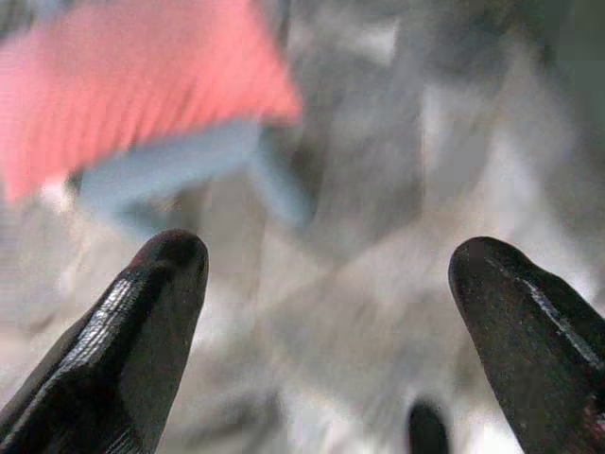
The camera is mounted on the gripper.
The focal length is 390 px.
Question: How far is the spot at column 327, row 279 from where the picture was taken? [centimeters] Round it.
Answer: around 77 cm

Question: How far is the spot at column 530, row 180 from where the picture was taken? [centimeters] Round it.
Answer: around 79 cm

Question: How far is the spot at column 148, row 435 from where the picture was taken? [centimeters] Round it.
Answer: around 7 cm

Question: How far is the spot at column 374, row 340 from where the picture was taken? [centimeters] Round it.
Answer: around 70 cm

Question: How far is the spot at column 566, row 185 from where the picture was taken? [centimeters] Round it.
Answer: around 79 cm

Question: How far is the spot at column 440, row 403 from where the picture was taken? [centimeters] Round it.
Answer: around 65 cm

